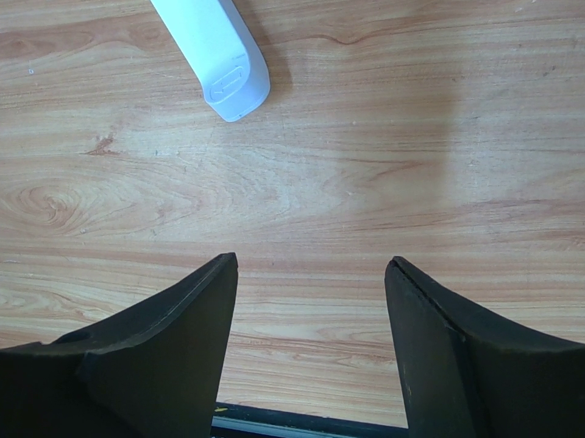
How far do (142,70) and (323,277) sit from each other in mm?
158

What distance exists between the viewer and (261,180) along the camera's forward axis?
0.743 ft

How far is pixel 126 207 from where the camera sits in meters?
0.261

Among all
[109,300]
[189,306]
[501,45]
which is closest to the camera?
[189,306]

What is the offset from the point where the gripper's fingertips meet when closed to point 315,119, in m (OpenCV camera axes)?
(0.006, -0.068, 0.055)

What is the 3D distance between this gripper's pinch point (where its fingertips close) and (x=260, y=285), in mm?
112

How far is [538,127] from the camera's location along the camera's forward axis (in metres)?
0.176

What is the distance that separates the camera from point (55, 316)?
324 mm

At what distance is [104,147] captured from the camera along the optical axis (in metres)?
0.248

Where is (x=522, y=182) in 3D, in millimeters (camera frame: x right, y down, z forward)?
(113, -18, 187)

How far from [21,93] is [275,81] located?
6.53 inches

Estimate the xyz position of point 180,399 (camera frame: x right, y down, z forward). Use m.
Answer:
(-0.025, 0.041, 0.089)

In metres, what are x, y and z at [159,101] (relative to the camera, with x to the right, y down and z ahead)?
(-0.075, -0.067, 0.225)

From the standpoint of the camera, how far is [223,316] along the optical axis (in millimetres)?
129

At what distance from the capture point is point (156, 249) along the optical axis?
0.268 metres

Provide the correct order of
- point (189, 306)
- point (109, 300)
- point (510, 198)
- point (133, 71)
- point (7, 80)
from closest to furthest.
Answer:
1. point (189, 306)
2. point (510, 198)
3. point (133, 71)
4. point (7, 80)
5. point (109, 300)

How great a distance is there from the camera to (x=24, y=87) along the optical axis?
24.7cm

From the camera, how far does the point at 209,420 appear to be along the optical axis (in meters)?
0.115

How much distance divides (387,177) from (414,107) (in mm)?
37

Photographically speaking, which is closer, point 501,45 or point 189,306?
point 189,306

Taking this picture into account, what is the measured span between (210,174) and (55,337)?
22.0 cm

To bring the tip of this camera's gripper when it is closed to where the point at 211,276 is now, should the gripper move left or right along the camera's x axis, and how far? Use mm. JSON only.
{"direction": "left", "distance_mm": 31}

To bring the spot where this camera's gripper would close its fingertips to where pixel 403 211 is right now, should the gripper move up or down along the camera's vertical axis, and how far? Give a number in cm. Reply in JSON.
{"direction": "up", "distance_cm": 2.1}

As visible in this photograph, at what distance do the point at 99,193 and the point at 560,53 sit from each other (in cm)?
26.8

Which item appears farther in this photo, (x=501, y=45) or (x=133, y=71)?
(x=133, y=71)

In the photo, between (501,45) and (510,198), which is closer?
(501,45)

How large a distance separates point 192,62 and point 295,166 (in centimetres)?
7.3
